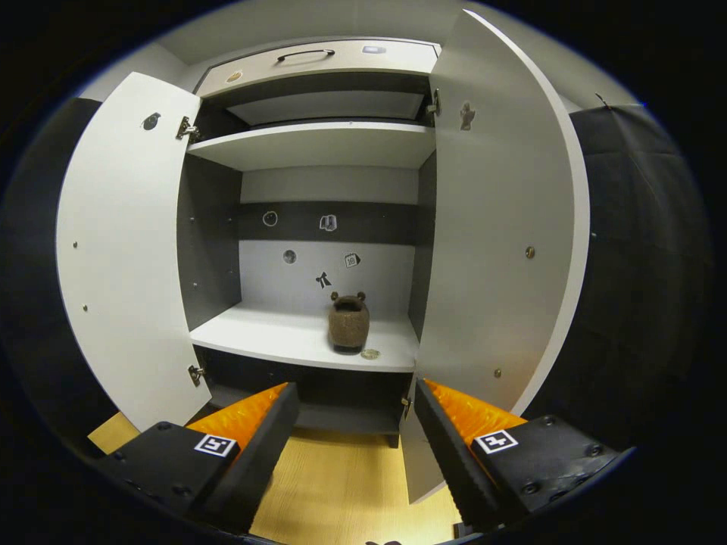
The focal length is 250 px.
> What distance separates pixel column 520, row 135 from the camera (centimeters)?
12.7 centimetres
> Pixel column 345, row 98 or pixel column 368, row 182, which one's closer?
pixel column 345, row 98
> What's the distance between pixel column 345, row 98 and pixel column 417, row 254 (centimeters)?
49.0 centimetres
